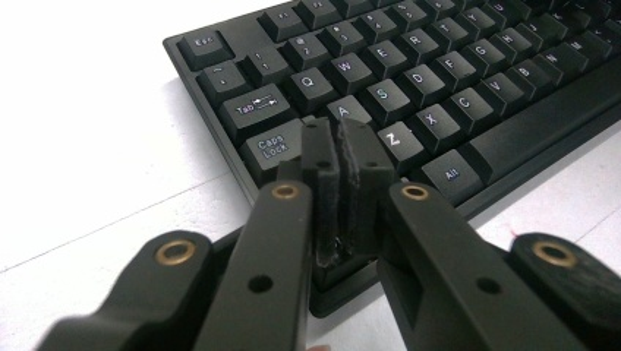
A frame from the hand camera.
how about the spot at pixel (601,15), is it farther than 7.5cm from the camera
Reply YES or NO.
YES

how about the spot at pixel (176,209), is it farther than 30cm from the camera
Reply YES or NO.
NO

how about the spot at pixel (279,201), is it farther than 10cm from the camera
Reply YES or NO.
NO

how about the spot at pixel (18,326), is it farther than 6cm from the camera
Reply YES or NO.
YES

how about the spot at pixel (328,100), is it farther than 20cm from the camera
Reply YES or NO.
NO

how about the spot at pixel (579,307), is it farther than 2.8cm from the camera
Reply YES or NO.
YES

depth of the spot at pixel (223,78)
(Unit: cm)
approximately 12.2cm

Determine the distance from the spot at pixel (18,326) to the spot at pixel (601,15). (Unit: cm)
approximately 27.7cm

